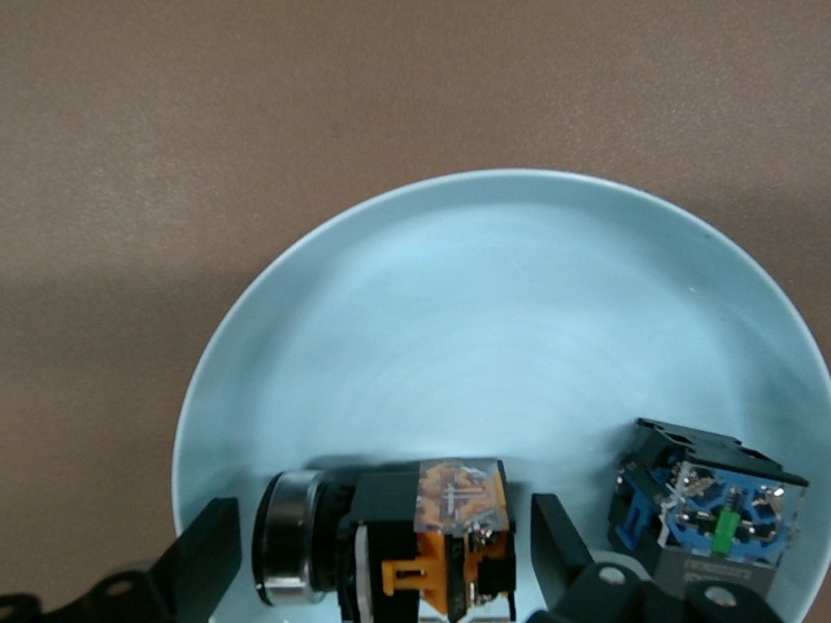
For alignment with the orange switch at (429,519), would you move the gripper left or right? right
Does aligning the hand with the light blue plate at (494,312) involve moving right? yes
